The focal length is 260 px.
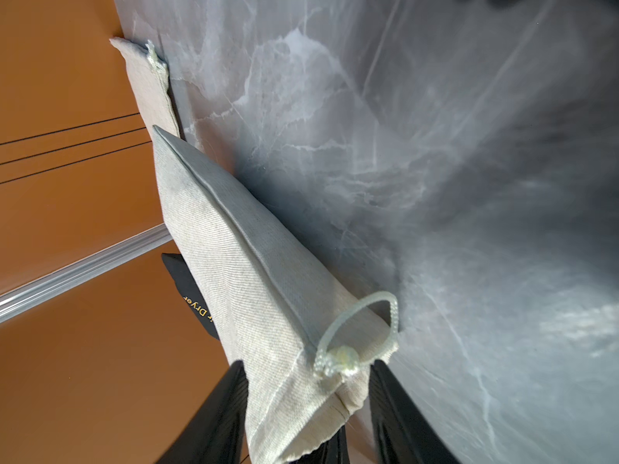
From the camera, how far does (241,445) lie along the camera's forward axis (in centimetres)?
8.7

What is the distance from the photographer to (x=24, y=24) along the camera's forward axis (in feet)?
1.053

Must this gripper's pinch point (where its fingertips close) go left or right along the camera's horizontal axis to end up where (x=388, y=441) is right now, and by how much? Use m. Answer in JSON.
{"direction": "right", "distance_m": 0.024}

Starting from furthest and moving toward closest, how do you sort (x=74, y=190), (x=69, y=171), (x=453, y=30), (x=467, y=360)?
(x=74, y=190) → (x=69, y=171) → (x=467, y=360) → (x=453, y=30)

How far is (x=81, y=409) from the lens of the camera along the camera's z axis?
619mm

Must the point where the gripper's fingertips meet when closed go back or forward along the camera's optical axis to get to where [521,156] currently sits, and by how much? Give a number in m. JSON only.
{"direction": "back", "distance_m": 0.022}

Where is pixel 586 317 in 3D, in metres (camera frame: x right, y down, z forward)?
(0.083, 0.024, 0.079)

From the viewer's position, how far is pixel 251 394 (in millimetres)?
148

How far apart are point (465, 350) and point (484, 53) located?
0.367ft

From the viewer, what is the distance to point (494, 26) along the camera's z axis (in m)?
0.067

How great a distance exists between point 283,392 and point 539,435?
110 millimetres

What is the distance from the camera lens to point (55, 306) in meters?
0.683

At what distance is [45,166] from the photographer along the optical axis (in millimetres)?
468

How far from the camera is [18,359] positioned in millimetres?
622

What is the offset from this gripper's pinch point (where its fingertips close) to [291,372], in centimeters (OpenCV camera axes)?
(-0.9, 1.4, 2.9)

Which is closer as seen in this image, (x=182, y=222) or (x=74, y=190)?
(x=182, y=222)

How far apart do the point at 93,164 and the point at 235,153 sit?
18.99 inches

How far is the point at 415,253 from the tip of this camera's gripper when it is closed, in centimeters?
6.7

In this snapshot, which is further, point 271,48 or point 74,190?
point 74,190

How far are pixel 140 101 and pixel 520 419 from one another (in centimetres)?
55.0

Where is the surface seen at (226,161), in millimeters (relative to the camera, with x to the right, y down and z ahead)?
(-81, -65, 252)

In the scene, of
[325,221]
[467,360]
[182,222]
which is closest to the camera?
[467,360]

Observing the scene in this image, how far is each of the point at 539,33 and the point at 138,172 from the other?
2.361 feet

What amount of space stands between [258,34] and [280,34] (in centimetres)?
2.0

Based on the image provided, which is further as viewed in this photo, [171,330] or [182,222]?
[171,330]

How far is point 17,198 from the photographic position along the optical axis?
1.576 feet

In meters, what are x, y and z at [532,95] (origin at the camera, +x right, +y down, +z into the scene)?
(0.058, -0.033, 0.067)
